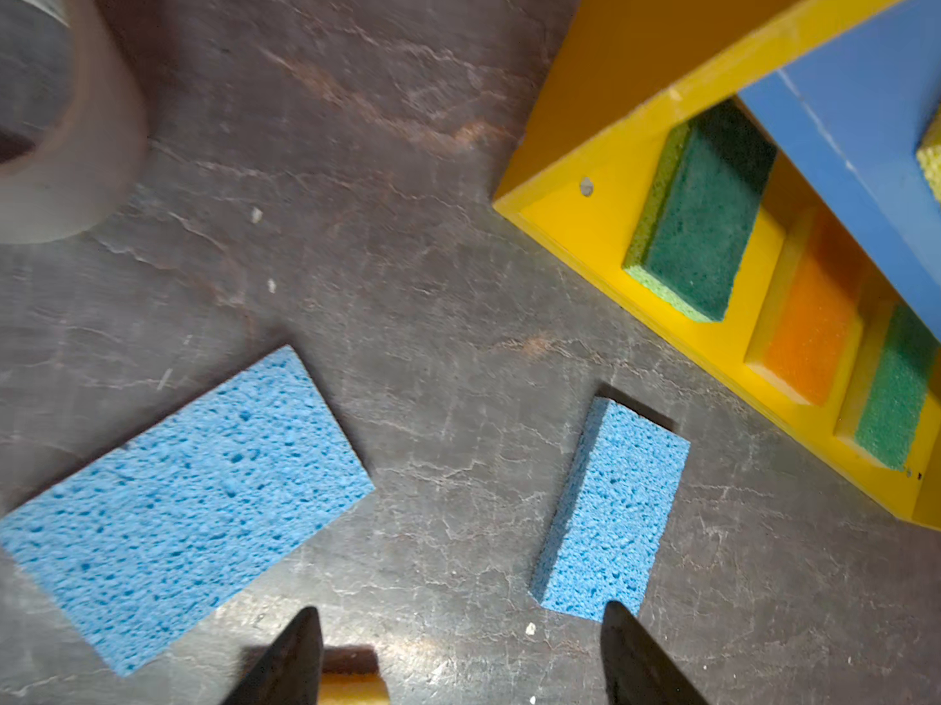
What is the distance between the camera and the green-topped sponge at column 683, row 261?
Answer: Roughly 253 mm
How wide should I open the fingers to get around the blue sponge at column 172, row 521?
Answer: Roughly 73 mm
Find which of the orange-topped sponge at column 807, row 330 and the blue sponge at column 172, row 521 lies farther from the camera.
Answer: The orange-topped sponge
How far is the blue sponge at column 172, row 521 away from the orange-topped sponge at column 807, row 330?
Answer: Roughly 390 mm
